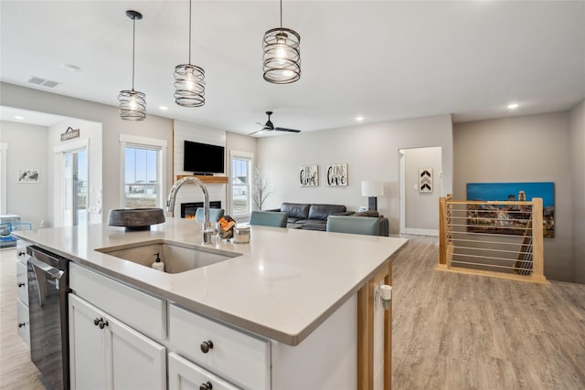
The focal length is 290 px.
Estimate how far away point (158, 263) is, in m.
1.678
